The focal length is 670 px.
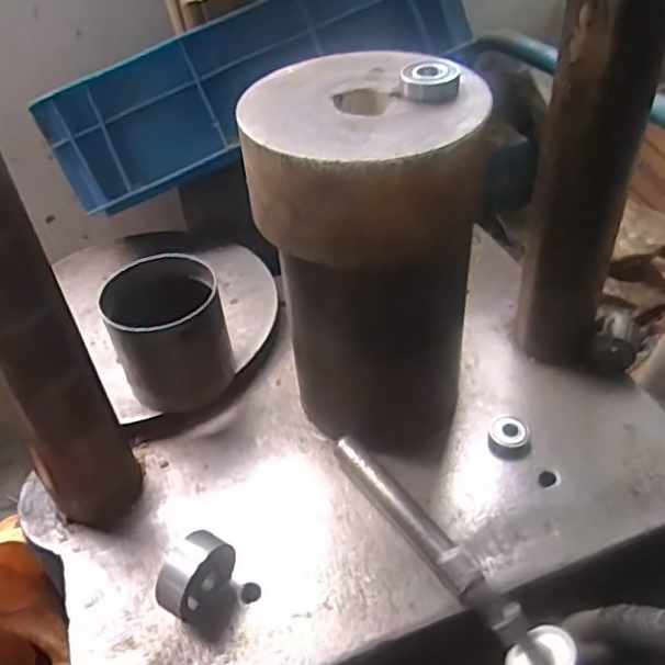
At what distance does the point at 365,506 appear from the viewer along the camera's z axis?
48.1cm

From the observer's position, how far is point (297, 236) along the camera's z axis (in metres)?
0.384

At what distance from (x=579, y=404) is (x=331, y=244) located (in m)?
0.274

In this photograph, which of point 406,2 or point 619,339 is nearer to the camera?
point 619,339

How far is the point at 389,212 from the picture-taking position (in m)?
0.359

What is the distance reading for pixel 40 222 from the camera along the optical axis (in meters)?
0.960

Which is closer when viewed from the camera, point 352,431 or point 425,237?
point 425,237

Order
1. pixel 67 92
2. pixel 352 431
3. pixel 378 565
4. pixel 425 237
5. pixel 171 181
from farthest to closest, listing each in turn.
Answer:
pixel 171 181, pixel 67 92, pixel 352 431, pixel 378 565, pixel 425 237

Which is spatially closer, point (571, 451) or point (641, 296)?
point (571, 451)

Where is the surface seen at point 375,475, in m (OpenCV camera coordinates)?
(0.031, 0.102, 0.475)

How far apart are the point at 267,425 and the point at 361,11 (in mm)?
404

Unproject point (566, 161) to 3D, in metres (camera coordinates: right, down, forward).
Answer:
(0.161, -0.117, 0.459)

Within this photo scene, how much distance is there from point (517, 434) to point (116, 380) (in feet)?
1.075

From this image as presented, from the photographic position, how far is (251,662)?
16.04 inches

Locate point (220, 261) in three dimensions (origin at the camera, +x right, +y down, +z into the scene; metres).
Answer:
(-0.115, -0.072, 0.679)

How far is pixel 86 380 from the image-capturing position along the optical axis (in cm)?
43.0

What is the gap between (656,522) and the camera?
1.498ft

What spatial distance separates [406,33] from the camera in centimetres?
65.4

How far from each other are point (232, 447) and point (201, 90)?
34.6 centimetres

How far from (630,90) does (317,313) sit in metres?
0.243

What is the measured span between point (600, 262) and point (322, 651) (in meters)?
0.342

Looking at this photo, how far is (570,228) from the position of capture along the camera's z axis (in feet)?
1.612

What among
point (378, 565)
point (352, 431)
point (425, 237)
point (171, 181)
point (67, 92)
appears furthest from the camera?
point (171, 181)
